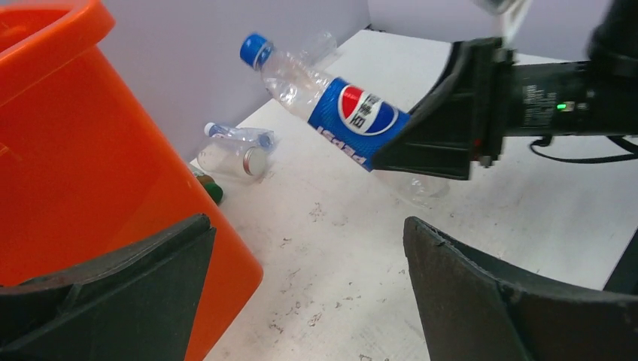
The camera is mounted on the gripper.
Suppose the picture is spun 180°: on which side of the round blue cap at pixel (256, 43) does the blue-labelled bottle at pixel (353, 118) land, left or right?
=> Left.
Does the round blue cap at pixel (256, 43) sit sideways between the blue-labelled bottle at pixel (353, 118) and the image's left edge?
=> Yes.
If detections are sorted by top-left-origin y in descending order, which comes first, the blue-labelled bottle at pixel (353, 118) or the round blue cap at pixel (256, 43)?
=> The blue-labelled bottle.
